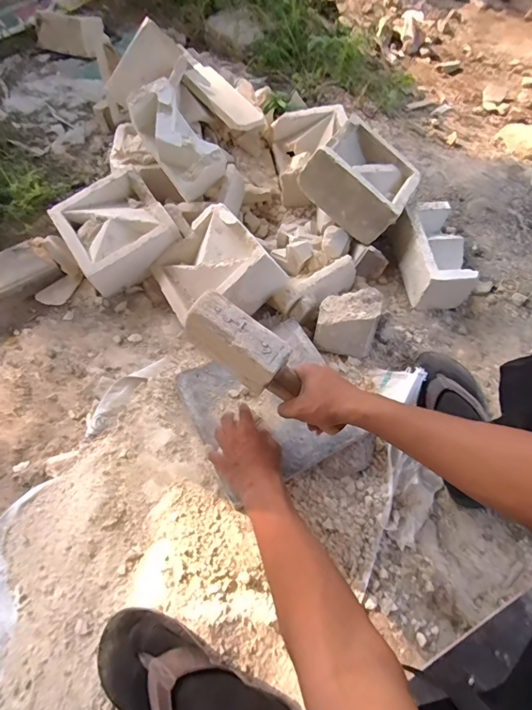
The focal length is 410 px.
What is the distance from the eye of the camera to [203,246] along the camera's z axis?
2.643 ft

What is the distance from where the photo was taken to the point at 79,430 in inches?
28.67

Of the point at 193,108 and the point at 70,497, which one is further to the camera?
the point at 193,108

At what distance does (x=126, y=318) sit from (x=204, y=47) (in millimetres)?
996

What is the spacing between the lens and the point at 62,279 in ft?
2.772

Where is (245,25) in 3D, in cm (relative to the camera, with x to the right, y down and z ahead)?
(-6.5, -101.6, 126.8)

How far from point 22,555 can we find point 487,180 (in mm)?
1248

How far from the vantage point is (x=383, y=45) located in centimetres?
167.7

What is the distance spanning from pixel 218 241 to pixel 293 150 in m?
0.409

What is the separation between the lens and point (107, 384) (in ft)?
2.420

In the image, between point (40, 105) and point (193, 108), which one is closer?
point (193, 108)

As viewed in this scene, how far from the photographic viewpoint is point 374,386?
0.757 m

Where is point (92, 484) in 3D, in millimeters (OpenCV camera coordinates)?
(-270, 202, 638)

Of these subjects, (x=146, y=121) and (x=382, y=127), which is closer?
(x=146, y=121)

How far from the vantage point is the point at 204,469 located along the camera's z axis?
0.627 metres

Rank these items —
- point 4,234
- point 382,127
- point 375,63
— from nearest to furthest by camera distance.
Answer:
point 4,234 → point 382,127 → point 375,63

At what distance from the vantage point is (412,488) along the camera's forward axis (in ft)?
2.137

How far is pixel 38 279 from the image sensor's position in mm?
827

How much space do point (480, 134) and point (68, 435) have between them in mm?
1560

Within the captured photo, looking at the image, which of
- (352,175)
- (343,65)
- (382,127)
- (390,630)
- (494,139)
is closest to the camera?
(390,630)

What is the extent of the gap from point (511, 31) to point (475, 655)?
238.2 centimetres

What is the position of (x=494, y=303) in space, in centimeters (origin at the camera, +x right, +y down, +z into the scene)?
(46.2, -10.4, 83.1)

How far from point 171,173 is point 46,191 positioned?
0.278 m
